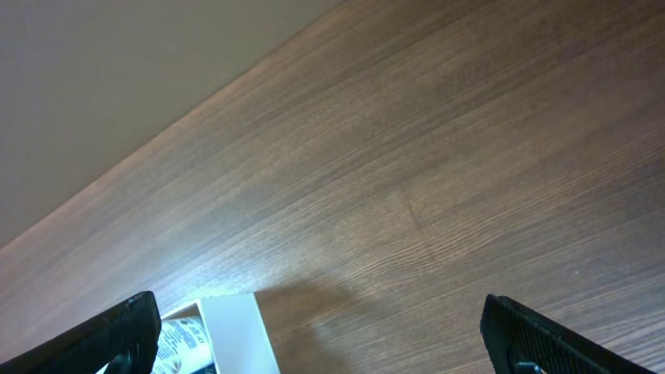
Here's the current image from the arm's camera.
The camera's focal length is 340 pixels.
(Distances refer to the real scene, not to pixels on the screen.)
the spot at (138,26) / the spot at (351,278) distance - 393 mm
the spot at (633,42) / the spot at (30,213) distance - 910 mm
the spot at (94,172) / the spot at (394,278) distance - 536 mm
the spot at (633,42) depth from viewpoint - 350 mm
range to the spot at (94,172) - 579 mm
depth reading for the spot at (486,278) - 347 mm
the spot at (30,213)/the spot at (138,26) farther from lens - the spot at (30,213)
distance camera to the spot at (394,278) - 379 mm
